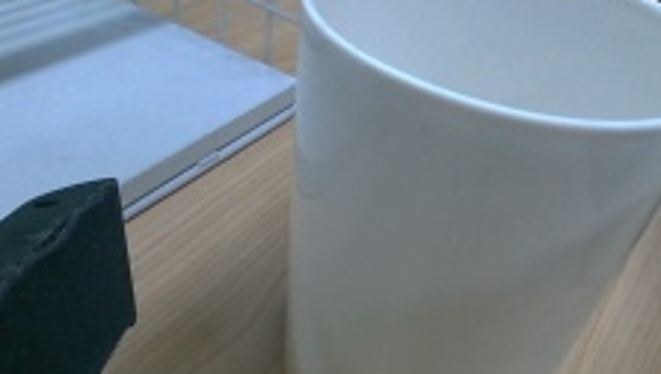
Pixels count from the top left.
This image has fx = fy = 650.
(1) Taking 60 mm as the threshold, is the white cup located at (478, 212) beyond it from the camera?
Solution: Yes.
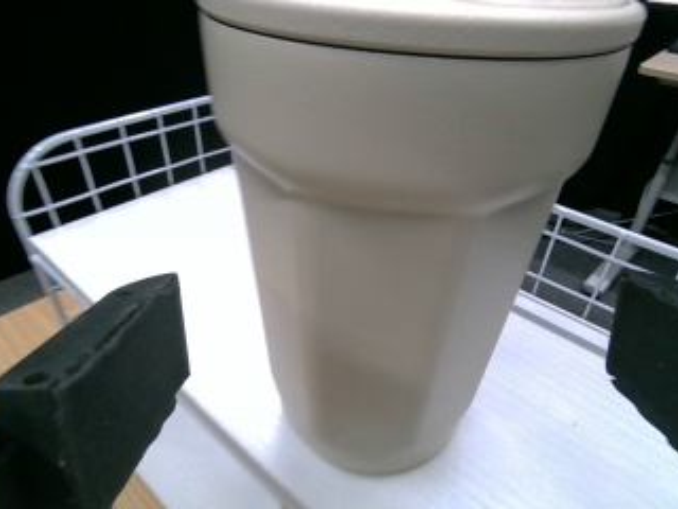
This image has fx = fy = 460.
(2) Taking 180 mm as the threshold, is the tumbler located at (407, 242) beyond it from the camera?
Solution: No.
